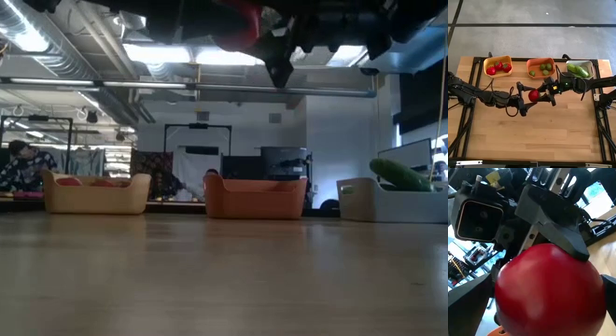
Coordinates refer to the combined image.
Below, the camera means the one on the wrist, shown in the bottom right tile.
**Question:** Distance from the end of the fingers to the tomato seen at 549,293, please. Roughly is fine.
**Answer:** 3 cm.

